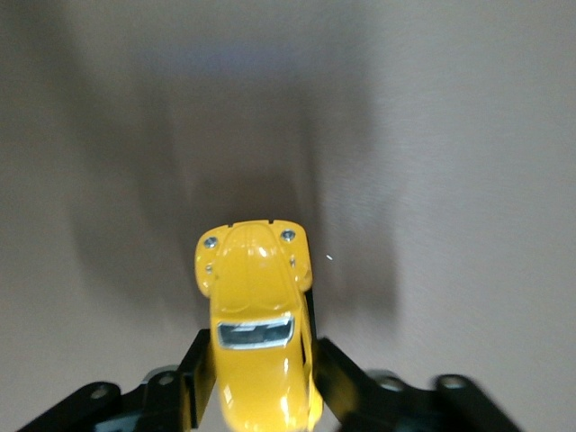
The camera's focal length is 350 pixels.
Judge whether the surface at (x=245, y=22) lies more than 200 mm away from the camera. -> No.
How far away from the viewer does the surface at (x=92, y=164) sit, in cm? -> Estimated at 14.7 cm.
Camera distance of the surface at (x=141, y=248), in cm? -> Estimated at 15.6 cm.
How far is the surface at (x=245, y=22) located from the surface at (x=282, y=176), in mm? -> Looks like 60 mm.
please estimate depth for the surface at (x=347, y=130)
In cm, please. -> Approximately 13.9 cm.
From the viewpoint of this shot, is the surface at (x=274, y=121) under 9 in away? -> Yes.
